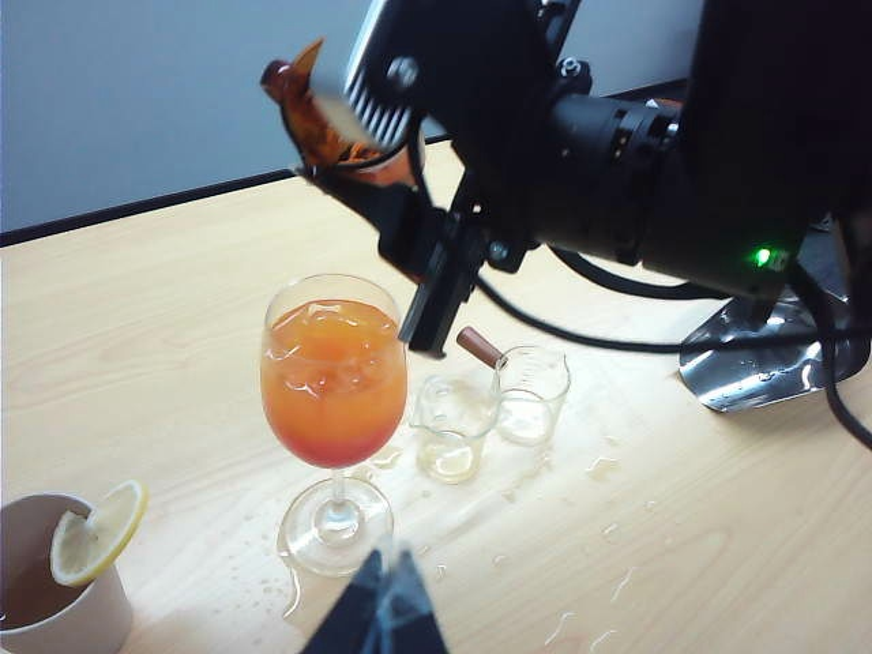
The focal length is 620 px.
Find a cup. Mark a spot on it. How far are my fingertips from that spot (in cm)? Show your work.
Where the fingertips would meet: at (387, 576), depth: about 9.5 cm
Cup: at (532, 375), depth: about 55.6 cm
Forward = object depth - fingertip depth = 55.6 - 9.5 = 46.1 cm
Right of the fingertips: about 8.5 cm
Down from the fingertips: about 0.4 cm
Distance = sqrt(forward^2 + right^2 + down^2) = sqrt(46.1^2 + 8.5^2 + 0.4^2) = 46.9 cm
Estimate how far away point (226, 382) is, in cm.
51.7
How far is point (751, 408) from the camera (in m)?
0.546
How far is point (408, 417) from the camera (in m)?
0.509
